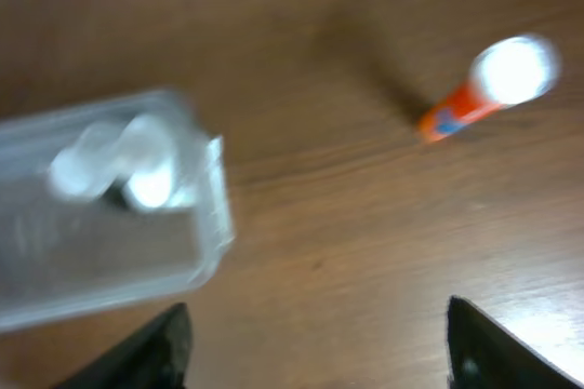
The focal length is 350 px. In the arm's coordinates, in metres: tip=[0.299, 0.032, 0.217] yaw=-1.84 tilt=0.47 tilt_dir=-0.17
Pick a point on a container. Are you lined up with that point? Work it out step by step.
Container: pixel (78, 249)
Spot straight below the gripper: (318, 241)
Error right in the picture: about -0.229 m
Error up in the picture: about -0.009 m
Picture right, in the arm's axes = (cos(yaw), sin(yaw)) = (cos(-1.84), sin(-1.84)) = (-0.266, -0.964)
Picture up, in the arm's axes = (-sin(yaw), cos(yaw)) = (0.964, -0.266)
Move = error right * picture right + error up * picture up = -0.229 * (-0.266, -0.964) + (-0.009) * (0.964, -0.266) = (0.052, 0.223) m
Target = tip + move = (0.299, 0.032) + (0.052, 0.223) = (0.351, 0.255) m
Distance to move = sqrt(0.052^2 + 0.223^2) = 0.229 m
Lined up (within 0.02 m)? 0.229 >= 0.02, so no
